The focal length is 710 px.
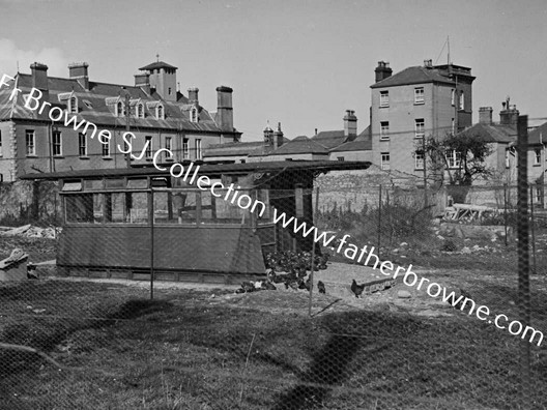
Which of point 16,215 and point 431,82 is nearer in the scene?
point 16,215

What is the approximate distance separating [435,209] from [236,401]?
29.7 meters

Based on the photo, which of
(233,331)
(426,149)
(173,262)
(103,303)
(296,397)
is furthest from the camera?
(426,149)

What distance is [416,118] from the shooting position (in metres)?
49.6

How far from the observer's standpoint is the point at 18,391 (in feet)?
25.1

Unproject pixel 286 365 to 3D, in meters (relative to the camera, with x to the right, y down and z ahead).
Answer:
(0.15, 1.86, 8.26)

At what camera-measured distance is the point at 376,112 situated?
50.8 metres

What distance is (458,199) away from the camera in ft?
130

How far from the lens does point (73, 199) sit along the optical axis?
692 inches

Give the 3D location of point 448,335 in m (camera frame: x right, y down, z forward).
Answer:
(2.36, 1.77, 9.70)

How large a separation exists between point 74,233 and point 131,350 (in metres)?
9.02

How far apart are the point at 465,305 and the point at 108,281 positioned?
27.6 feet

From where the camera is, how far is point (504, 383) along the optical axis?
7433 millimetres

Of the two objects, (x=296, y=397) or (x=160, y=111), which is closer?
(x=296, y=397)

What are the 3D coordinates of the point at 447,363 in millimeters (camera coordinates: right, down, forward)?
(1968, 1804, 8145)

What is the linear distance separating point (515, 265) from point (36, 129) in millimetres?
40133

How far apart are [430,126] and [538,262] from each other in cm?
3108

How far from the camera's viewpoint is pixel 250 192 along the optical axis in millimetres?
15025

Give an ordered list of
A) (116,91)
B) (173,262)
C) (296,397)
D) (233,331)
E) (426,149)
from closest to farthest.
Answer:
1. (296,397)
2. (233,331)
3. (173,262)
4. (426,149)
5. (116,91)

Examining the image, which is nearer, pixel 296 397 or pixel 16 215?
pixel 296 397

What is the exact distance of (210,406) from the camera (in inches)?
277

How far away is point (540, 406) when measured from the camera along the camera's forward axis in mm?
6795

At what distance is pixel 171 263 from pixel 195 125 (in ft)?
160
